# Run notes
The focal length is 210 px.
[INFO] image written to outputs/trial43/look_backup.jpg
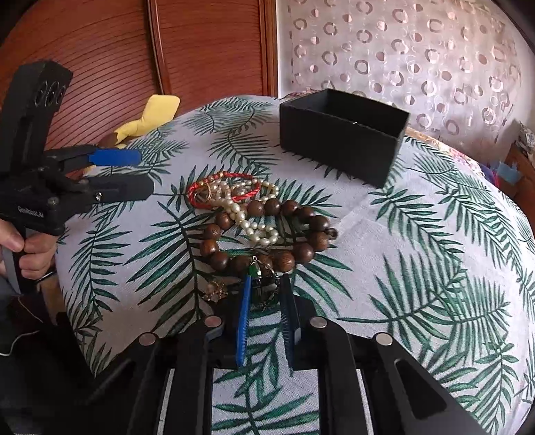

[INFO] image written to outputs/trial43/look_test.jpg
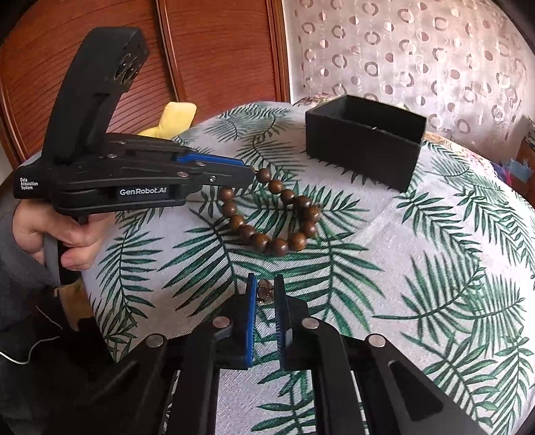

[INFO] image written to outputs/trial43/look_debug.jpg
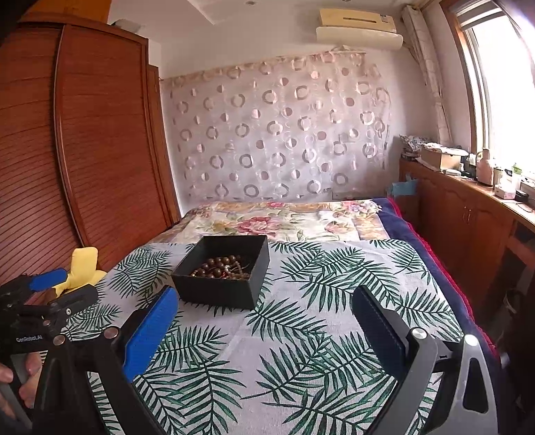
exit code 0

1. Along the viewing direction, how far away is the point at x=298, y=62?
Estimated at 1692 millimetres.
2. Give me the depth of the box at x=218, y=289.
Somewhere near 284 millimetres.
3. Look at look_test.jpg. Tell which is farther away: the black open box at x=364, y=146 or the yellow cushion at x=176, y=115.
The yellow cushion lies farther out.
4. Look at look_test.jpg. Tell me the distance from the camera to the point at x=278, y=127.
Around 330 millimetres.
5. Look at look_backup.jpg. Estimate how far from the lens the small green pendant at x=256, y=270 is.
It's roughly 121 millimetres from the lens.
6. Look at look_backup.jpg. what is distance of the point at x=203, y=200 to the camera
Maybe 185 millimetres.
